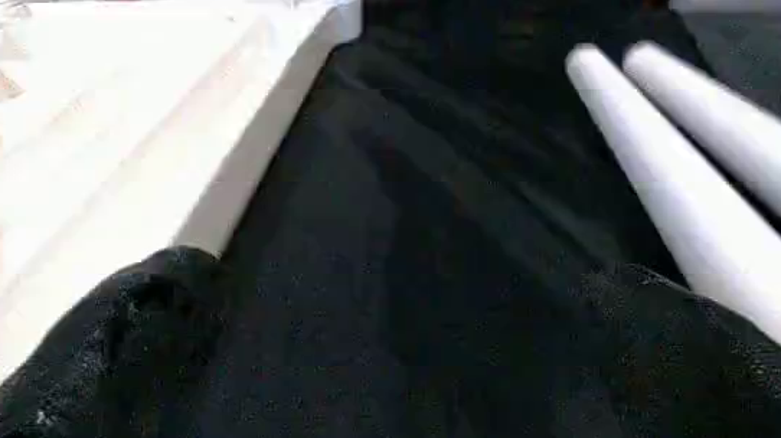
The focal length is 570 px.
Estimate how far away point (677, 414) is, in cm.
7.4
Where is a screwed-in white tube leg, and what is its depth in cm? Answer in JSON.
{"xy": [731, 255], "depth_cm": 18.9}
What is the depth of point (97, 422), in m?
0.066
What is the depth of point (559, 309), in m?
0.225
